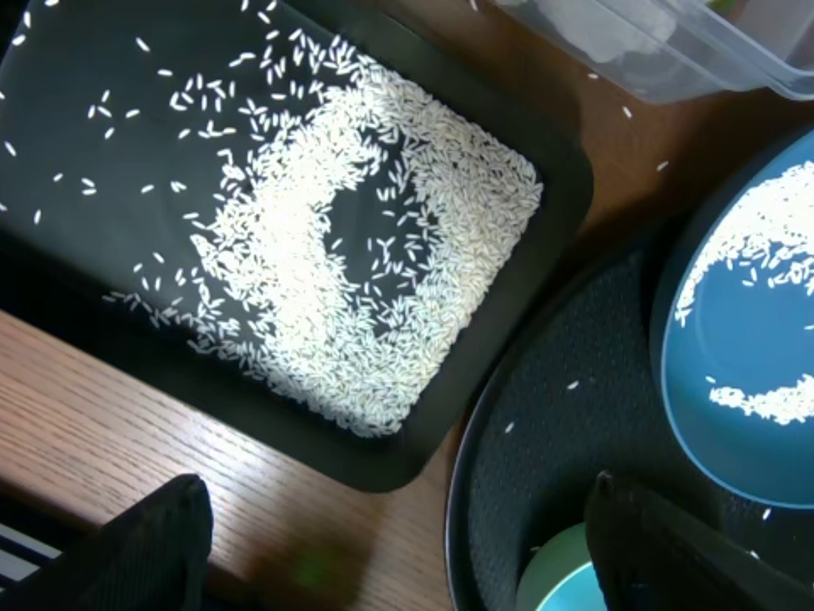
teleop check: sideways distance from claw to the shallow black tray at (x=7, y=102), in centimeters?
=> 18.4 cm to the left
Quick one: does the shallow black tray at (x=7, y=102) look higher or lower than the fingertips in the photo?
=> higher
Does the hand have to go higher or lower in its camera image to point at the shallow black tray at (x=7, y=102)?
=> up
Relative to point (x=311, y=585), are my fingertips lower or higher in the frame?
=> higher
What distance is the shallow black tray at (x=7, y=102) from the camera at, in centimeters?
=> 25.4 cm
